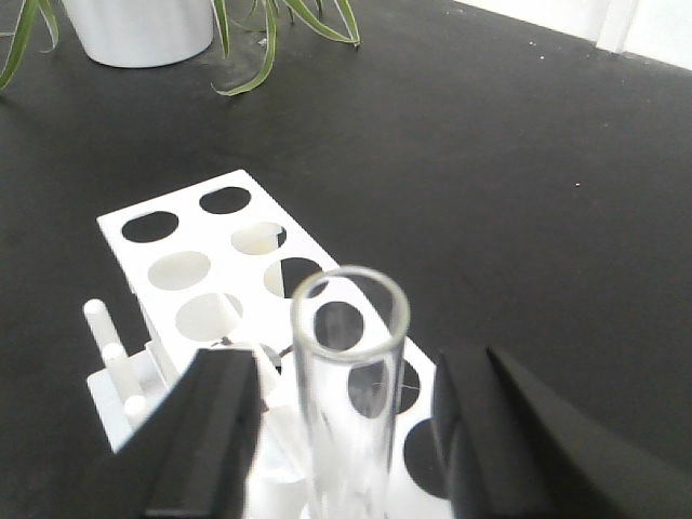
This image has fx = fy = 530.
**What's the range from the camera to the point at (689, 23) in m? Roughly is fine.**
0.56

**What distance is the point at (174, 155) from the camera at in m? Roughly is fine.**
0.45

**Hey, which is nearer the camera, the point at (80, 169) or the point at (603, 281)?**
point at (603, 281)

**What's the range from the camera to the point at (371, 146) in m? Roughly is fine.**
0.46

**From where this photo was taken, how far away is the point at (470, 162) in m? Roughly is fine.**
0.44

**Not the pixel distance, the real one: how far is the point at (371, 146) from the point at (539, 217) in m? Roughly is fine.**
0.15

